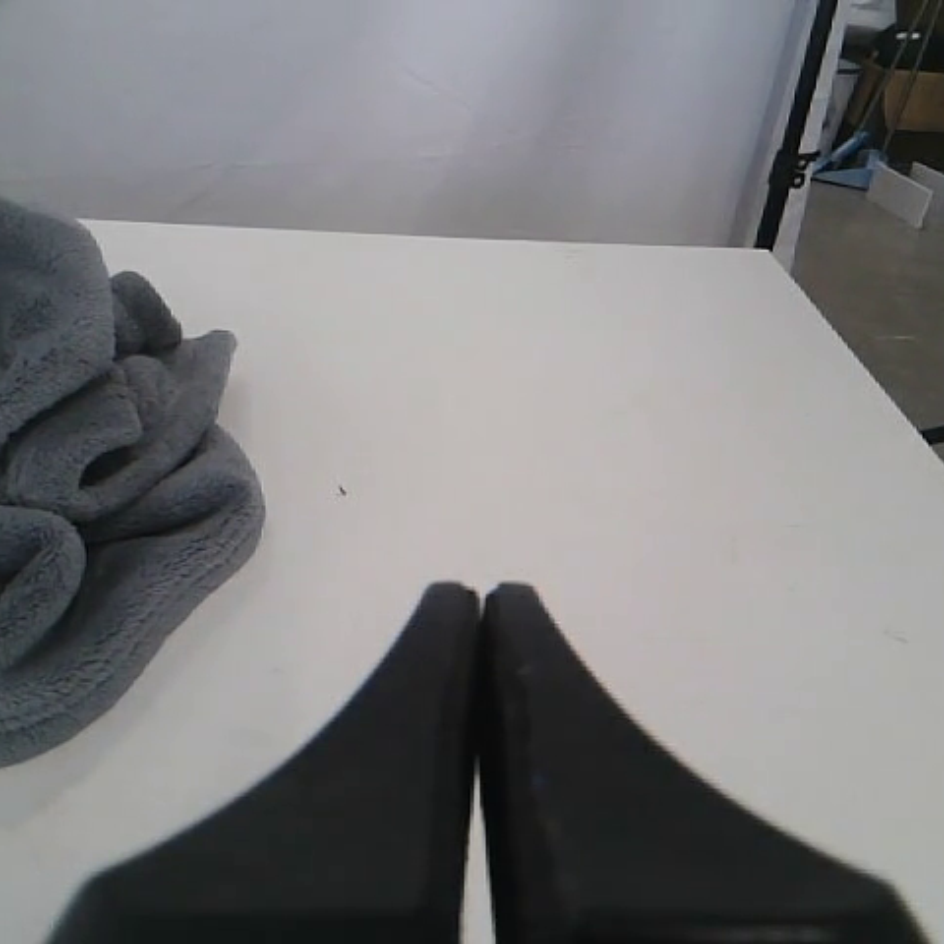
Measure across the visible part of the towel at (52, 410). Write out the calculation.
Actual size ~ 19.5 cm
Edge pixels: (52, 217), (52, 746)
Apparent size = 746 - 217 = 529 px
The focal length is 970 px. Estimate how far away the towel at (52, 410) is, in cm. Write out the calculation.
Distance = focal length * actual size / apparent size = 970 * 19.5 / 529 = 35.8 cm
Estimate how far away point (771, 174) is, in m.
1.134
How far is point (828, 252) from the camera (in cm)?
320.8
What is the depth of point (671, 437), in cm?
49.3
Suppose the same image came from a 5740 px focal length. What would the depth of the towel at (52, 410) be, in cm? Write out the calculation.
Distance = focal length * actual size / apparent size = 5740 * 19.5 / 529 = 211.6 cm
